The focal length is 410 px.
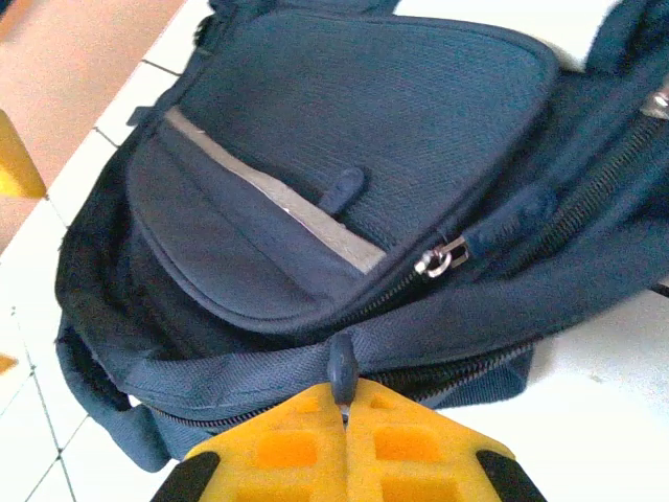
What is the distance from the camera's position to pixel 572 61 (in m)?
0.149

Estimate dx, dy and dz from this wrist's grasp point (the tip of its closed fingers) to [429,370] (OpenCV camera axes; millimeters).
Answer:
(23, -3, 18)

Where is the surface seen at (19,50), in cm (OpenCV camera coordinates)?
(-36.6, -23.7, 47.5)

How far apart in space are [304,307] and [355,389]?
0.196 ft

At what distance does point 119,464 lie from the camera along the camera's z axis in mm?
269

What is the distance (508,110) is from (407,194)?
0.152ft

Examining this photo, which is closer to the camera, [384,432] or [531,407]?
[384,432]

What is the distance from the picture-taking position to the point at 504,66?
0.155m

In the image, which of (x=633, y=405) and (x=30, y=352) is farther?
(x=30, y=352)

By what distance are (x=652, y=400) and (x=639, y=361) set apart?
0.014 meters

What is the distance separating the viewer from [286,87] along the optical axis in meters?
0.223

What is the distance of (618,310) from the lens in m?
0.164

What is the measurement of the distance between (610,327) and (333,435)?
0.145 m

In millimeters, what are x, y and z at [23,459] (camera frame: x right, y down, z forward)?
(-246, 161, 324)

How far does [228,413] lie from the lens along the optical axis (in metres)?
0.121

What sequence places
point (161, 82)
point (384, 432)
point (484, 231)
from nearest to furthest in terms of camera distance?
point (384, 432), point (484, 231), point (161, 82)

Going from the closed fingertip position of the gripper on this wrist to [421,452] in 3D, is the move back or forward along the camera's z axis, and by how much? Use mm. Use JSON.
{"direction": "back", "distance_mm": 21}

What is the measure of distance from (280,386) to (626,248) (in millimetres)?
105

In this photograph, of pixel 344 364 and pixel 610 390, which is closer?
pixel 344 364

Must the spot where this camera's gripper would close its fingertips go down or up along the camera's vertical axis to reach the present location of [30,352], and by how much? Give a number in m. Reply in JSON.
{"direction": "down", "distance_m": 0.056}

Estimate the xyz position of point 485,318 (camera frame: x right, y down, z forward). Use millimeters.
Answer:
(41, 17, 112)

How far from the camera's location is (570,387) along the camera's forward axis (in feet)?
0.532

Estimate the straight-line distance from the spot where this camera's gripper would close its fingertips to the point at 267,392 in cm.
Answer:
3.1

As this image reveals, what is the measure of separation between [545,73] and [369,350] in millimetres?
117

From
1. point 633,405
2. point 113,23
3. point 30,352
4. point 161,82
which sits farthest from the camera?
point 113,23

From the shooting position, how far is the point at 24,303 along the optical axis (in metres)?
0.419

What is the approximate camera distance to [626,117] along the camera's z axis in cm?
13.3
